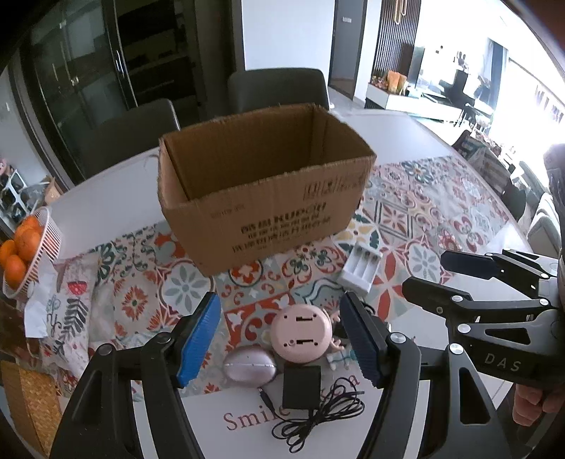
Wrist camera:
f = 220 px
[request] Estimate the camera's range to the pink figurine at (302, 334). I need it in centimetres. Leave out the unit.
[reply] 22.1
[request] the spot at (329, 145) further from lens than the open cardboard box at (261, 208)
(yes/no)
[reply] Yes
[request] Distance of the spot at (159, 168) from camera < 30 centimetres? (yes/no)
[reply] Yes
